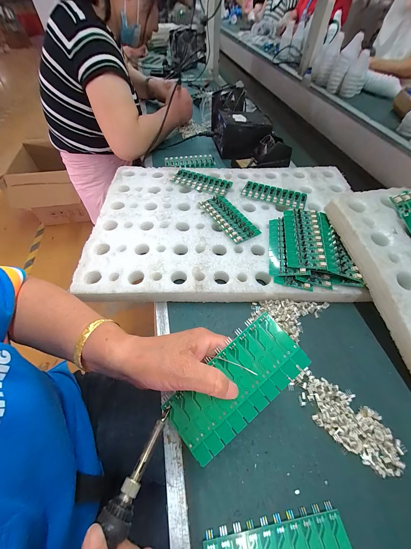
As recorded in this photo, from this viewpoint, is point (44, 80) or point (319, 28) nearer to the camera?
point (44, 80)

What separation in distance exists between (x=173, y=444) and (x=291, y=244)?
335mm

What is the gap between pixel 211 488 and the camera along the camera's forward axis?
0.23 metres

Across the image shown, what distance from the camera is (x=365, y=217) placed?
34.8 cm

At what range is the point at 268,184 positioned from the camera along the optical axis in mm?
504

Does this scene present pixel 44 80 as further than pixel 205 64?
No

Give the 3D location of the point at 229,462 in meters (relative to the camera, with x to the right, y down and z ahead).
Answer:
(0.027, 0.216, 0.242)

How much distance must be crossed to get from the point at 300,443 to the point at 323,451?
2.6 centimetres

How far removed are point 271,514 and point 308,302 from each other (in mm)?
266

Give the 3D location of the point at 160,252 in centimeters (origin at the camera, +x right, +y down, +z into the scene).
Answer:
(-7.9, -3.9, 37.5)

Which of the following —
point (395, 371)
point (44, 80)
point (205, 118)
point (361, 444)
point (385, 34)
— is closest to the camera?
point (361, 444)

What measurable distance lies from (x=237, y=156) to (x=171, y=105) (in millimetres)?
257

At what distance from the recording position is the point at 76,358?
0.21 m

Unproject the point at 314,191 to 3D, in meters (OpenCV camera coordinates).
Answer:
(0.252, -0.193, 0.489)

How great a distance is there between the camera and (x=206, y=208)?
441mm

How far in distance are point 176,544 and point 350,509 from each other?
0.601 feet

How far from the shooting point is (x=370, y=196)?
1.220 ft

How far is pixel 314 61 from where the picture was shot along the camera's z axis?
1.15m

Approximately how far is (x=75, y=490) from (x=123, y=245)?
33.8 centimetres

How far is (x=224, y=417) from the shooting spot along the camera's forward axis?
0.20 metres

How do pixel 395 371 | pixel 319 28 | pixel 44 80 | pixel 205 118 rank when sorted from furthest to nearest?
pixel 319 28
pixel 205 118
pixel 44 80
pixel 395 371

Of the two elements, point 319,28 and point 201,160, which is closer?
point 201,160

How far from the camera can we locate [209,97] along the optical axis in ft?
2.60
